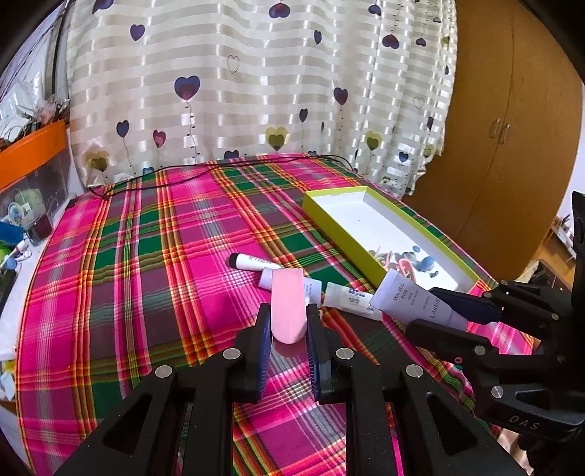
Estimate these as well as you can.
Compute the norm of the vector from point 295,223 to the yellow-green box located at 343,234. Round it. Roughly 9 centimetres.
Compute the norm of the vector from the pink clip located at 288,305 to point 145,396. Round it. Roughly 8 centimetres.
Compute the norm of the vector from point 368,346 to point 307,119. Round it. Roughly 66 centimetres.
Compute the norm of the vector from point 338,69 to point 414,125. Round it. Roughly 41 centimetres.
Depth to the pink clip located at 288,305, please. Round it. Roughly 11 centimetres.
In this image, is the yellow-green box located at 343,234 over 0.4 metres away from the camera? No.
